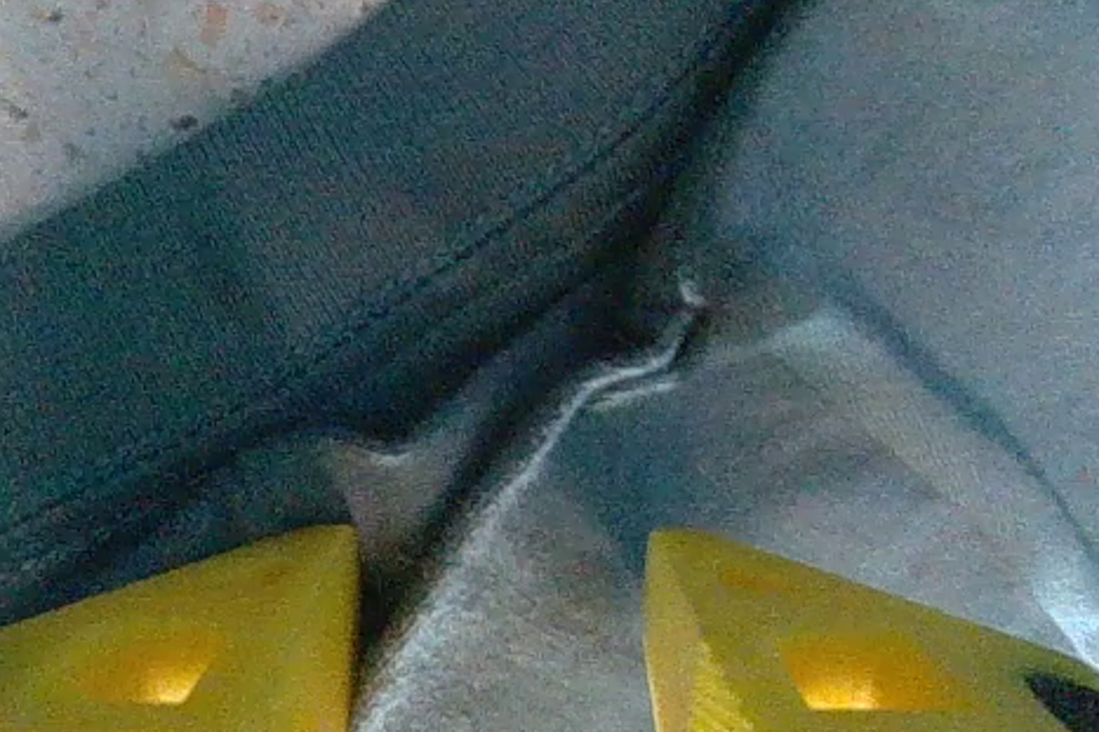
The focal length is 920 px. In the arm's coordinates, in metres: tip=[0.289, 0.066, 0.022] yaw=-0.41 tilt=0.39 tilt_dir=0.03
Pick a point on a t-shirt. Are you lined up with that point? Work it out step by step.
T-shirt: pixel (514, 617)
Spot straight below the gripper: (500, 572)
Offset right in the picture ≈ 0.001 m
Offset up in the picture ≈ -0.006 m
Picture right, in the arm's axes = (cos(yaw), sin(yaw)) = (cos(-0.41), sin(-0.41)) = (0.917, -0.399)
Picture up, in the arm's axes = (-sin(yaw), cos(yaw)) = (0.399, 0.917)
Move = offset right * picture right + offset up * picture up = 0.001 * (0.917, -0.399) + (-0.006) * (0.399, 0.917) = (-0.001, -0.006) m
Target = tip + move = (0.289, 0.066) + (-0.001, -0.006) = (0.288, 0.060) m
Length of the move = sqrt((-0.001)^2 + (-0.006)^2) = 0.006 m
Lined up (within 0.02 m)? 0.006 < 0.02, so yes
